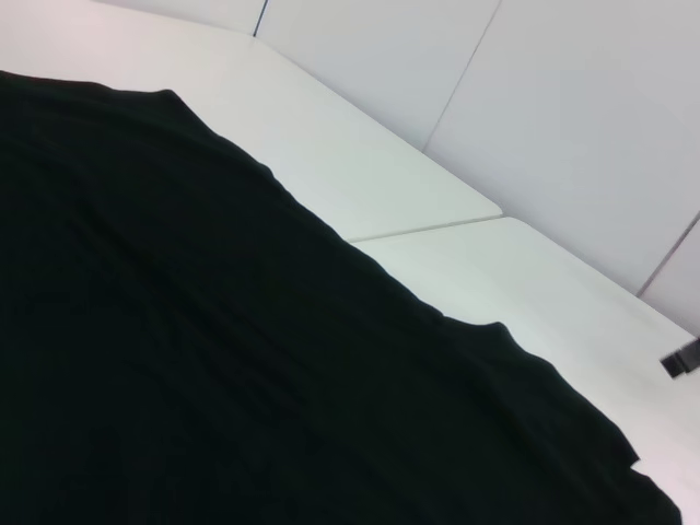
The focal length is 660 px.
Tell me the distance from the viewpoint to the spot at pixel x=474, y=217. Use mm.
875 mm
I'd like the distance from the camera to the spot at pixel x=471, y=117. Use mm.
982 mm
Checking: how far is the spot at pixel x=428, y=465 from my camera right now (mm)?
407 mm
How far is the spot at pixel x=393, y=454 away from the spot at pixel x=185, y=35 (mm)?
801 mm
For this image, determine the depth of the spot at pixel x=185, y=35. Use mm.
1003 mm
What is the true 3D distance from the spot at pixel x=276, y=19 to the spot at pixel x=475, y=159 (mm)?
440 mm
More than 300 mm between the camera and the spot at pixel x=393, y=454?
yes
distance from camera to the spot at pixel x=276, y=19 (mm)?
1152 mm
